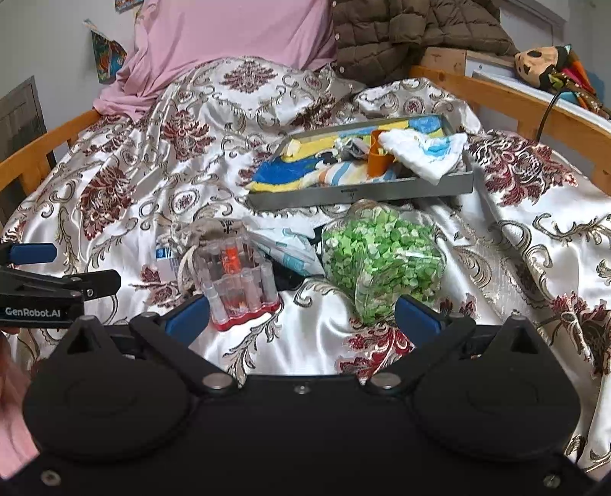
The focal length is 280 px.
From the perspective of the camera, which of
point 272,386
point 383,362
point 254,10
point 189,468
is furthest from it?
point 254,10

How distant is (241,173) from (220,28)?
2.598 feet

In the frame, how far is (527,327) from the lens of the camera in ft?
0.232

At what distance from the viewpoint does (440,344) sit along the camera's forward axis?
7.1 centimetres

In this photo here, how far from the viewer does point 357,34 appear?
779mm

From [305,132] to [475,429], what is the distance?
74.9cm

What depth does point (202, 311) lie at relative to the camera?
0.115 meters

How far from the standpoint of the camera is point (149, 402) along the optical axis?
0.045 meters

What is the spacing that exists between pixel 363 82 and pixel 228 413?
38.46 inches

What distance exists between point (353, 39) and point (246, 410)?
3.450 feet

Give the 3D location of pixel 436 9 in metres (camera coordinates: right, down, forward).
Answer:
(0.393, -0.673, 0.571)

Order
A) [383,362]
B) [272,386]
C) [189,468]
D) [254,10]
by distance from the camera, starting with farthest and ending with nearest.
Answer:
1. [254,10]
2. [383,362]
3. [272,386]
4. [189,468]

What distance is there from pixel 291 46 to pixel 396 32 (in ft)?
1.719

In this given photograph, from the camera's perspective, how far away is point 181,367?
60 millimetres

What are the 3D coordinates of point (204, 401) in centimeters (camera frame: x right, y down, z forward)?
(-2.1, 3.6, 5.1)

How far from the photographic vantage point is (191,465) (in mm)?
34

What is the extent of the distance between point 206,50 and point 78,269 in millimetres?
1015

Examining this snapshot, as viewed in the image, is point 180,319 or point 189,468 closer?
point 189,468

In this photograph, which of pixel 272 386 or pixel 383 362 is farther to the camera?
pixel 383 362

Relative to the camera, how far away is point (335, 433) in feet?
0.143

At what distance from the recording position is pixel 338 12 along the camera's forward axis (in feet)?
2.556

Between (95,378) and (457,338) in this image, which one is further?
(457,338)

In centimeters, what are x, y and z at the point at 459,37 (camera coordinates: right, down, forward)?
(46.9, -59.6, 60.2)
